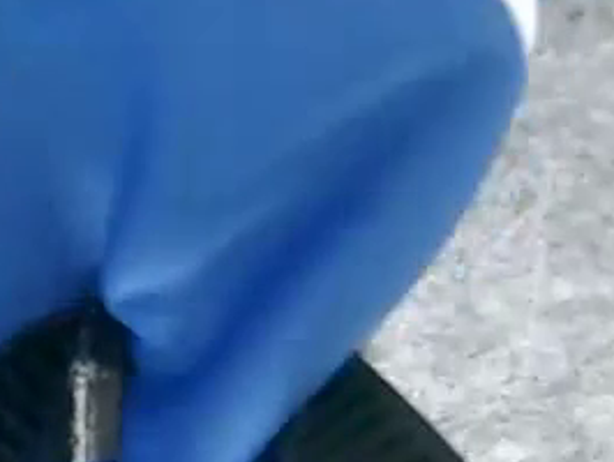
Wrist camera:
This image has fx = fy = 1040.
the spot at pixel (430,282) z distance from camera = 12.7 cm
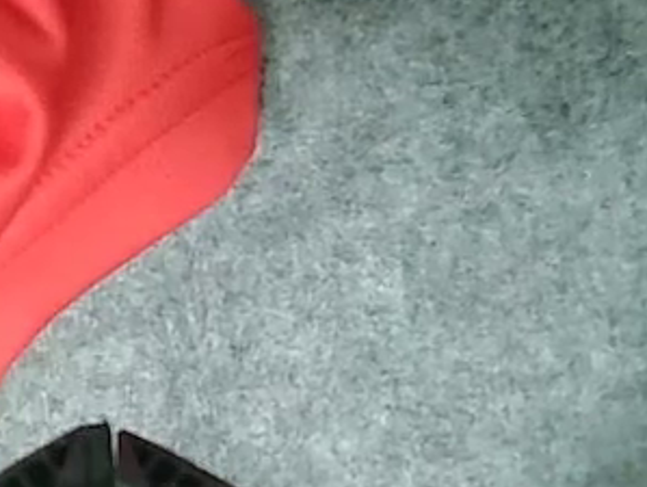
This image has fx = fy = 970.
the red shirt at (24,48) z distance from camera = 14.8 cm
